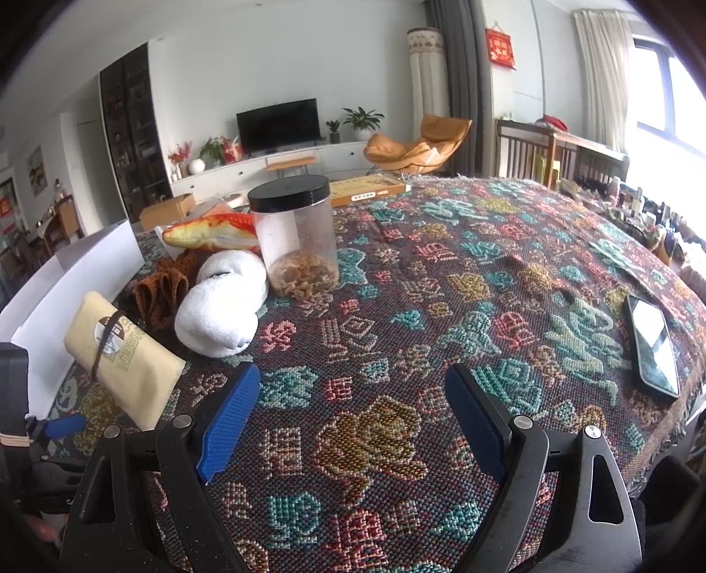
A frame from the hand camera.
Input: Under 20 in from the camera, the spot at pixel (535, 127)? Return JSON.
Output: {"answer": false}
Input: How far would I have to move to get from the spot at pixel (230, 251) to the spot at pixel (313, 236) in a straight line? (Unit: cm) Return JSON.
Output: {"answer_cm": 8.9}
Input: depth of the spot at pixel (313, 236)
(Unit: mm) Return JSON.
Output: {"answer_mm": 262}
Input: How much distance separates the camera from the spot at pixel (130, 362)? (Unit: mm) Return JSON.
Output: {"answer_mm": 160}
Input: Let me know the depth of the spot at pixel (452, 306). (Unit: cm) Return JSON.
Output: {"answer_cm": 25.5}
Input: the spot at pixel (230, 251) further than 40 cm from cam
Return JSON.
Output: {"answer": false}
